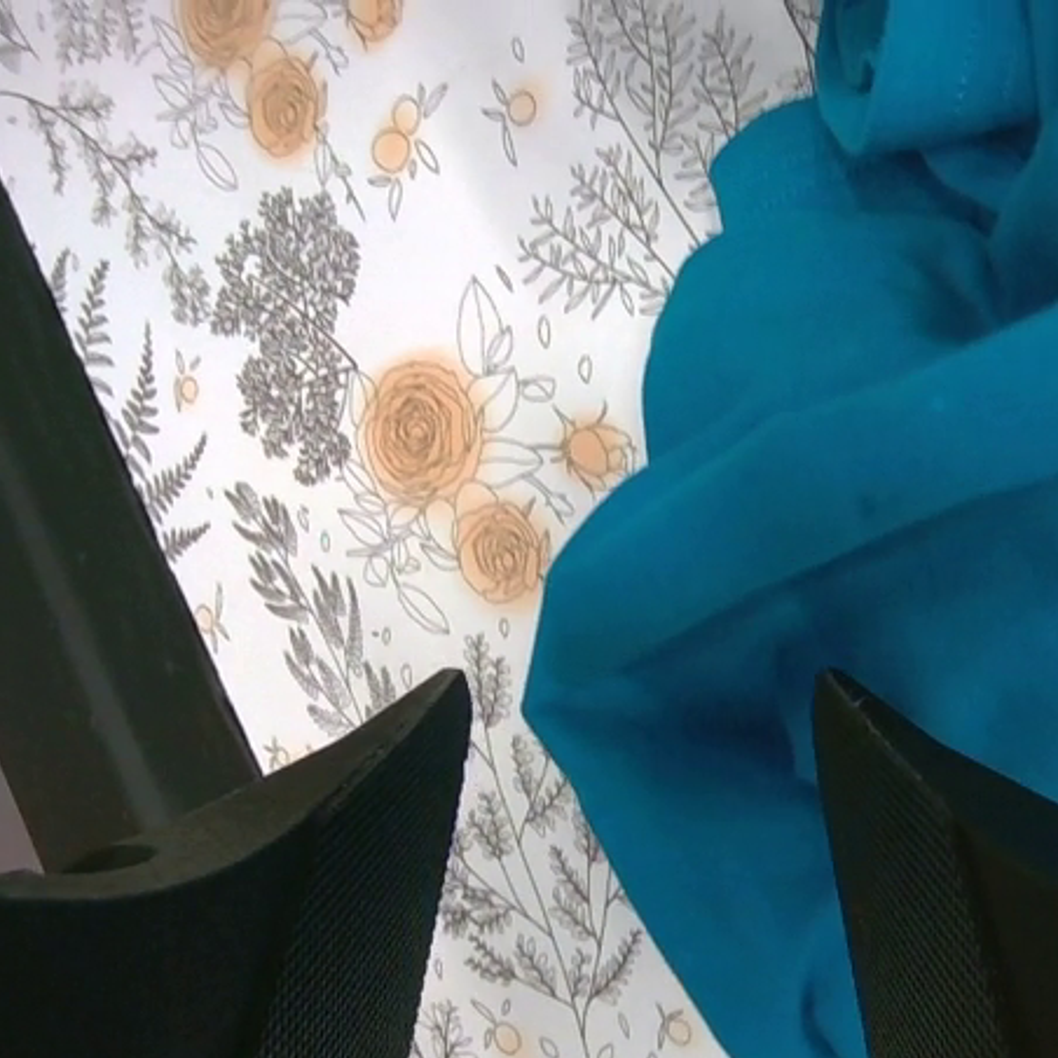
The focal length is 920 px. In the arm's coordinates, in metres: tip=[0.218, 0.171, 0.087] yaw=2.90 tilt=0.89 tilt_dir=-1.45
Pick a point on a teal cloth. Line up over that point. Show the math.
Teal cloth: pixel (1024, 363)
Where the gripper would land: (692, 668)
Gap right in the image ≈ 0.057 m
Gap up in the image ≈ 0.047 m
Image right, in the arm's axes = (cos(yaw), sin(yaw)) = (cos(2.90), sin(2.90)) = (-0.971, 0.239)
Image up, in the arm's axes = (-sin(yaw), cos(yaw)) = (-0.239, -0.971)
Move = gap right × image right + gap up × image up = 0.057 × (-0.971, 0.239) + 0.047 × (-0.239, -0.971) = (-0.067, -0.032) m
Goal = tip + move = (0.218, 0.171) + (-0.067, -0.032) = (0.151, 0.139) m
Length of the move = √((-0.067)² + (-0.032)²) = 0.074 m
Lined up to begin with (within 0.02 m)? 0.074 ≥ 0.02, so no
